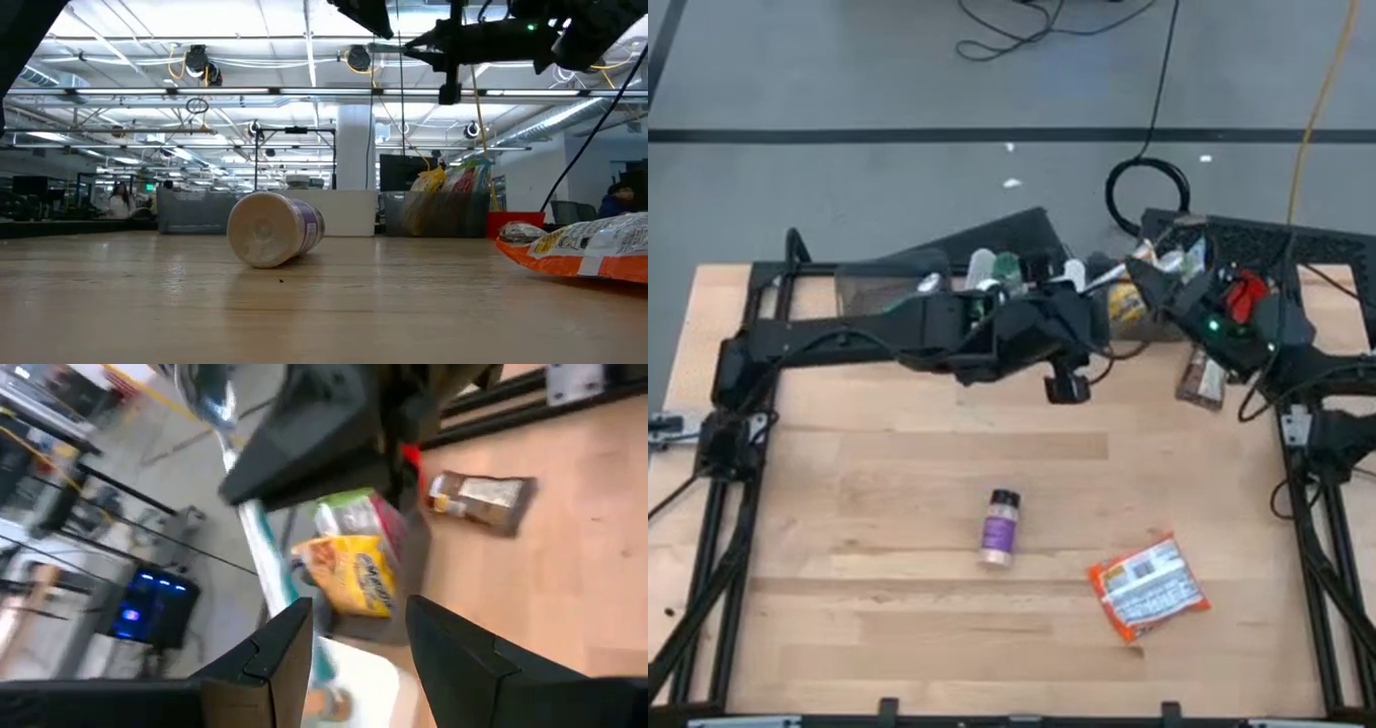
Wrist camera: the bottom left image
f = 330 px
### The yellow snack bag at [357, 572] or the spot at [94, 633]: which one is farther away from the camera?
the spot at [94, 633]

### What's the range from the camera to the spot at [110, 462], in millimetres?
~4900 mm

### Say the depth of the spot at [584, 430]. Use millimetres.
~385 mm

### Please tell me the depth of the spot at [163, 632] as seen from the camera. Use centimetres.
~224.5 cm

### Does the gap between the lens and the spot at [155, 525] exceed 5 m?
no

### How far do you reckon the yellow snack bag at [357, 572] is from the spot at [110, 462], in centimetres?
~573.8 cm

